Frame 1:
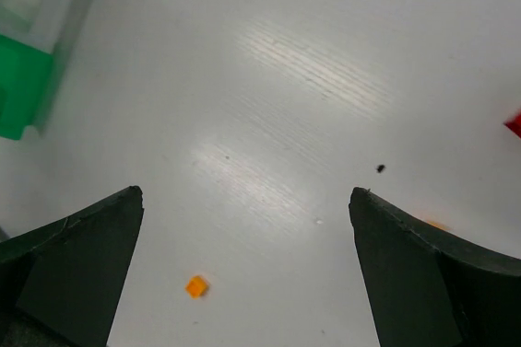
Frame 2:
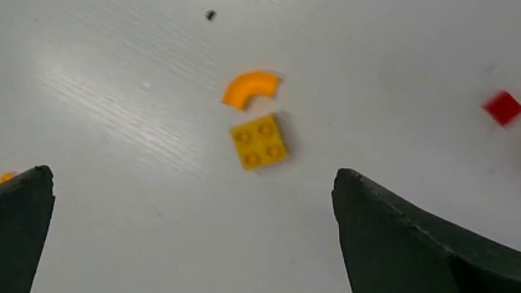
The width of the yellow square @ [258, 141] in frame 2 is 3.2 cm.
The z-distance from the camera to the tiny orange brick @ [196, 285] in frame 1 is 37.0 cm.
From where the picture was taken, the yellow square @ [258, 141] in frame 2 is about 33.6 cm away.
